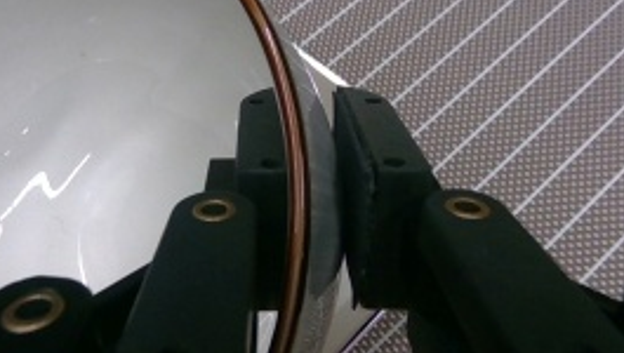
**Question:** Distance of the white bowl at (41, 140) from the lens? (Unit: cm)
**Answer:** Roughly 15.8 centimeters.

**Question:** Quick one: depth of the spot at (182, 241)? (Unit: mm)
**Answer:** I'd say 68 millimeters.

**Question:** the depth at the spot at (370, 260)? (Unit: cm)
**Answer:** Depth: 8.4 centimeters.

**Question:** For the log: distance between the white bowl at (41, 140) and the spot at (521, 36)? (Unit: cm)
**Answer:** Looks like 16.6 centimeters.

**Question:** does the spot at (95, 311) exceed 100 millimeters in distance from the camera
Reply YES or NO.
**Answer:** NO

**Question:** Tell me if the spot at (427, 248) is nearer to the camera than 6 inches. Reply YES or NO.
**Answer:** YES

